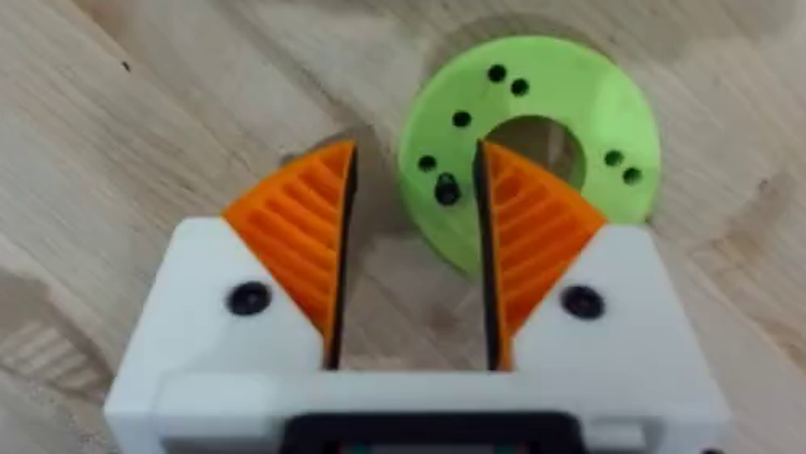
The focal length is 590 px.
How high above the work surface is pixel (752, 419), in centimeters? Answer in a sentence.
It's 0.0 cm up.
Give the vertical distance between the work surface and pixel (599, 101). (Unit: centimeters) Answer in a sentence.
It's 3.5 cm up.
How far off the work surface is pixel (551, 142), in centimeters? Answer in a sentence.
Its height is 1.7 cm.
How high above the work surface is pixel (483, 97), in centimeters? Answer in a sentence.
It's 3.6 cm up.
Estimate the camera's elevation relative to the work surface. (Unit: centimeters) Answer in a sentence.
It's 21.9 cm up.
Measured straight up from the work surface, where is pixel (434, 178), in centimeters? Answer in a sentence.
It's 3.5 cm up.
